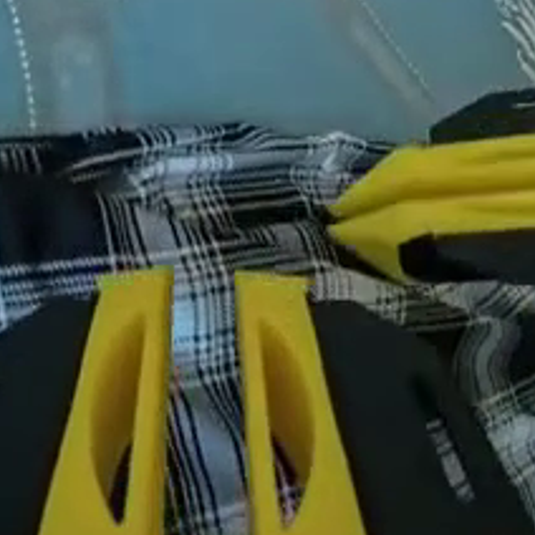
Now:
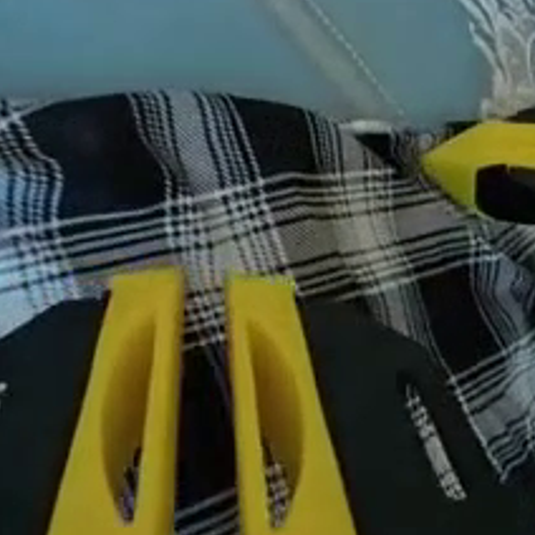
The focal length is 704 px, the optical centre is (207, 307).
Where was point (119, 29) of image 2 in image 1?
[239, 58]
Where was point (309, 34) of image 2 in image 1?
[386, 63]
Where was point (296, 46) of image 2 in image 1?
[377, 74]
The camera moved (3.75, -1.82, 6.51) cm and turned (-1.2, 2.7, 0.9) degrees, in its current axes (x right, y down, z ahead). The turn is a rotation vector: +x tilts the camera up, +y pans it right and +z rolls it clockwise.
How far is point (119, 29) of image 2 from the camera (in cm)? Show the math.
Match in image 1: (239, 58)
Lens distortion: too large to triangulate
Depth by eye ≈ 30.5 cm
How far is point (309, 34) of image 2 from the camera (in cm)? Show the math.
Match in image 1: (386, 63)
Lens distortion: too large to triangulate
Depth by eye ≈ 37.7 cm
